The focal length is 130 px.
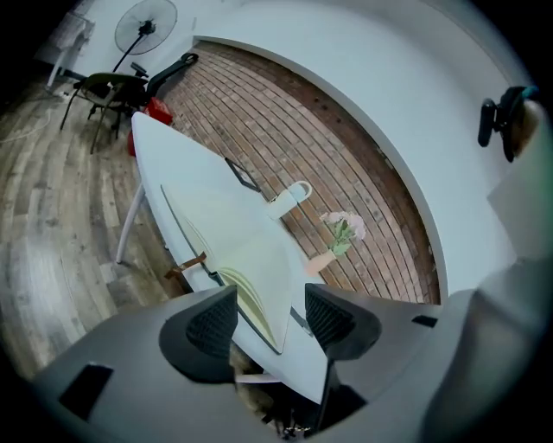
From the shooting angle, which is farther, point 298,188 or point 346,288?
point 346,288

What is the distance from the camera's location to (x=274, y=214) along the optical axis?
0.552m

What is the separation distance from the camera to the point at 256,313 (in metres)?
0.159

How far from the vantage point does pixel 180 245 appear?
135mm

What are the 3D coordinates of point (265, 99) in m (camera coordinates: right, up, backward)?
(-0.061, 0.804, -0.680)

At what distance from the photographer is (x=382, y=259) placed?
61.6cm

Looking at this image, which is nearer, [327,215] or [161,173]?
[161,173]

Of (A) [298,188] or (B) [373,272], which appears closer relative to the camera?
(A) [298,188]

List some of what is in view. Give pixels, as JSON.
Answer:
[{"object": "notebook", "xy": [255, 272]}]

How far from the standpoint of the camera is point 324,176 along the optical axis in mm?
656

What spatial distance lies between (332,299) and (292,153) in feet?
2.466

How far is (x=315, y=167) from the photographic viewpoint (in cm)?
66.1

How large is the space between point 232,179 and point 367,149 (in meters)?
0.733

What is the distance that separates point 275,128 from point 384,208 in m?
0.778

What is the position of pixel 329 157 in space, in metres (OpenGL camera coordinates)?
(0.299, 0.350, -0.640)

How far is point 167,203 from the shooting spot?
0.150 meters

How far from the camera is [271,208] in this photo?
547 millimetres

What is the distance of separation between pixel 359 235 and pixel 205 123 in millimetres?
1211
